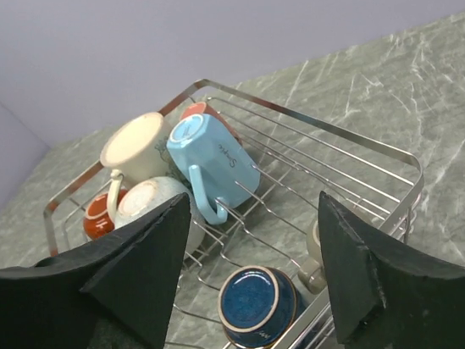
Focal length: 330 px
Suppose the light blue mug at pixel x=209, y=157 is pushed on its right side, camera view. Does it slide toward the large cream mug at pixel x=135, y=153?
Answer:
Yes
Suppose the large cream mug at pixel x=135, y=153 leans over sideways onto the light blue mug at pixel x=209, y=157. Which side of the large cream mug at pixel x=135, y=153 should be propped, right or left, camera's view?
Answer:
Right
